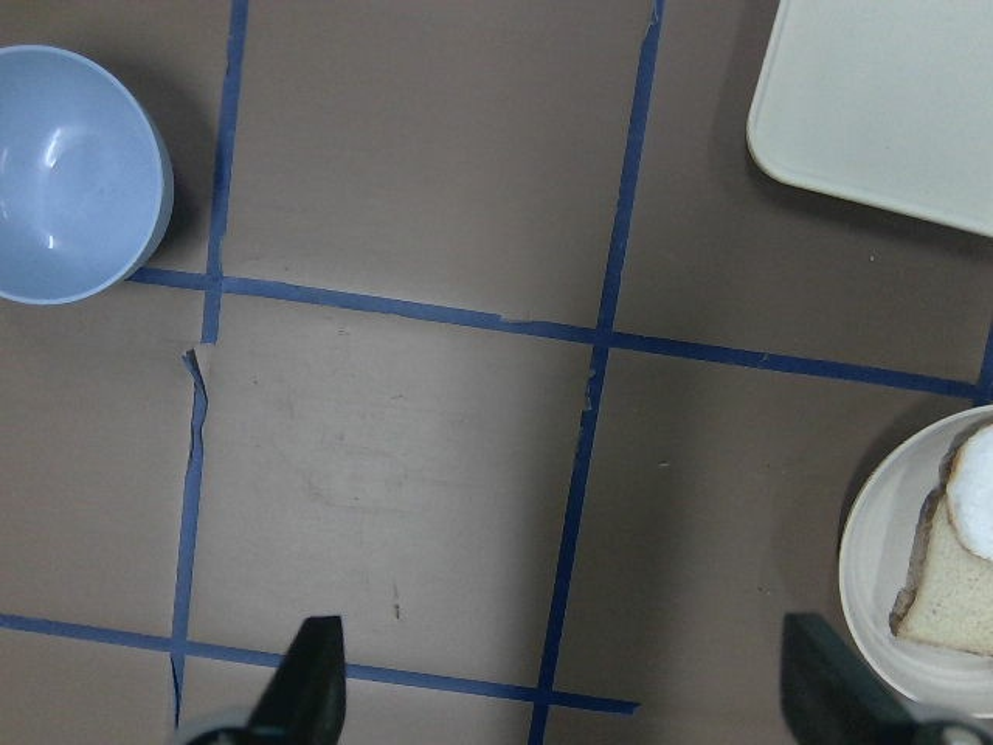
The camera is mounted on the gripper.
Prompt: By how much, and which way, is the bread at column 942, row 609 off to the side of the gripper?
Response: 10.2 in to the right

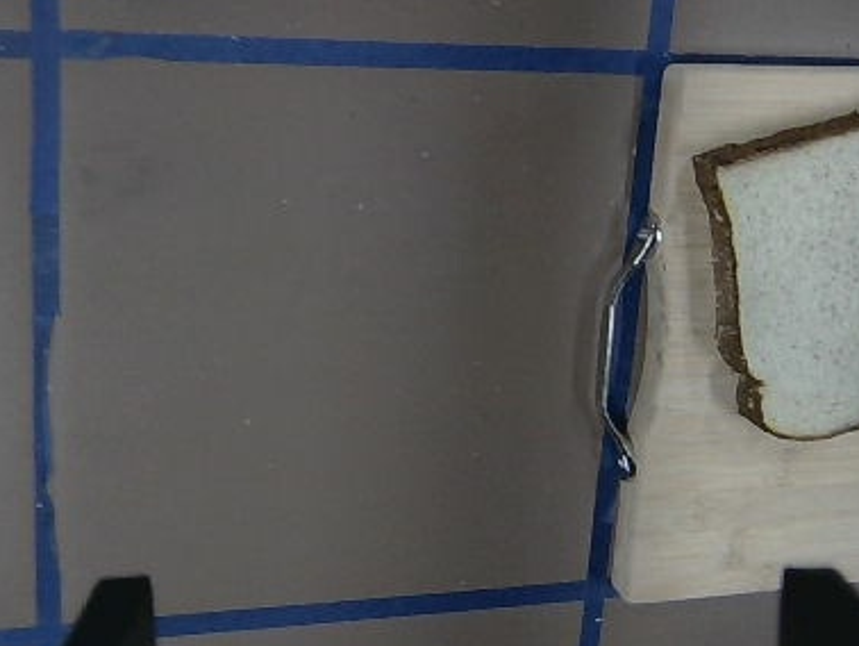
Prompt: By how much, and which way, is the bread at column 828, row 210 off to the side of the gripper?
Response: 6.6 in to the right

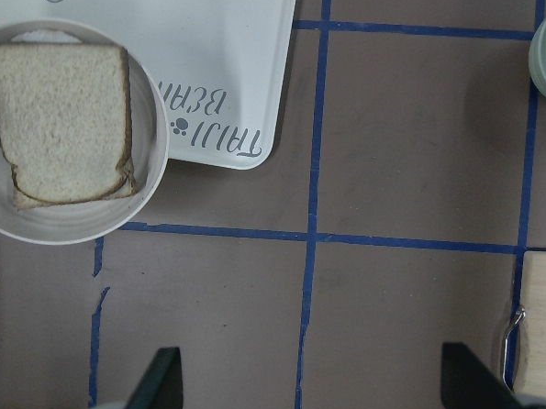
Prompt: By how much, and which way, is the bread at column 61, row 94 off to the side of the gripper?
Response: 7.9 in to the left

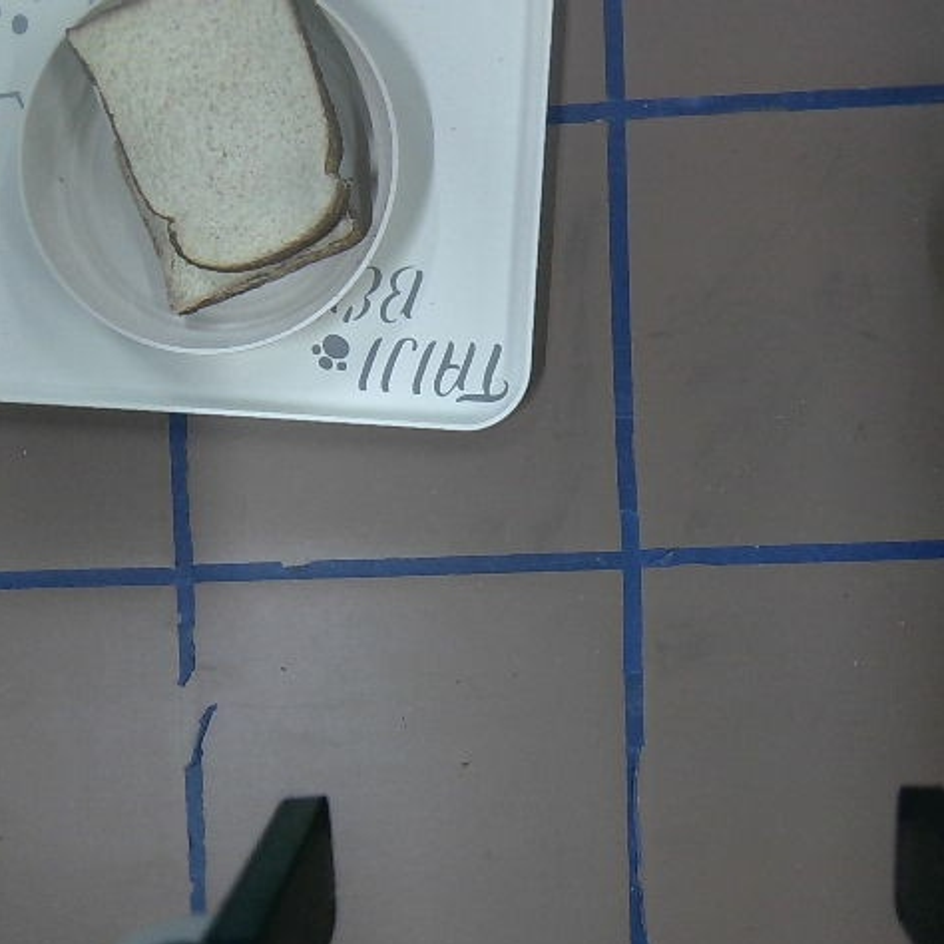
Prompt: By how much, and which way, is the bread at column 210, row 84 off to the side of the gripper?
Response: 6.8 in to the left

